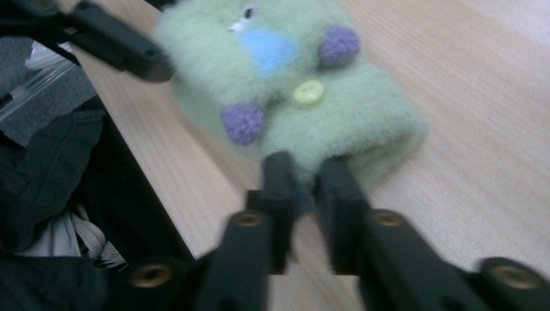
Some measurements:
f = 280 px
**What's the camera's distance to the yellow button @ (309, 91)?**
Relative to the camera, the yellow button @ (309, 91) sits at a depth of 11.2 cm.

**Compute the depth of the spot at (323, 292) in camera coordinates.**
In this image, the depth of the spot at (323, 292) is roughly 11.2 cm.

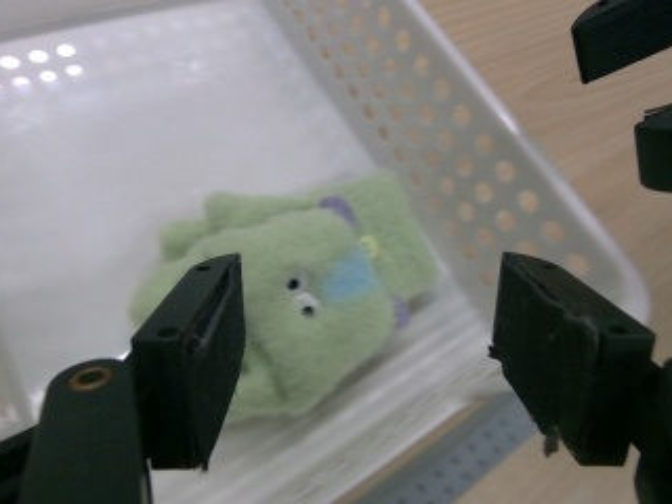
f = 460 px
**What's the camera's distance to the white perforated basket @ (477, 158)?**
Relative to the camera, the white perforated basket @ (477, 158) sits at a depth of 19.5 cm.

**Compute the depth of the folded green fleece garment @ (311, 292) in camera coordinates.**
In this image, the depth of the folded green fleece garment @ (311, 292) is roughly 16.1 cm.

